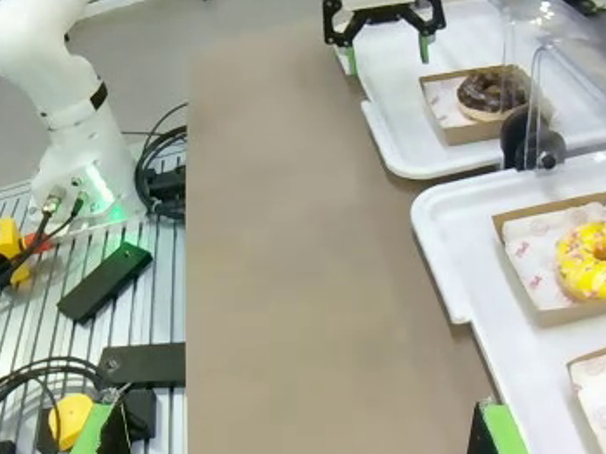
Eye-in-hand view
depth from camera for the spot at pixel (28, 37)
around 31.0 inches
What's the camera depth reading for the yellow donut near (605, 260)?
around 20.6 inches
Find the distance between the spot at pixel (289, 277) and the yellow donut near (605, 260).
around 12.1 inches
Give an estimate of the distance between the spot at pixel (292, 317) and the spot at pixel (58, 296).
around 18.5 inches
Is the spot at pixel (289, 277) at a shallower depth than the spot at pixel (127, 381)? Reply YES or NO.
YES
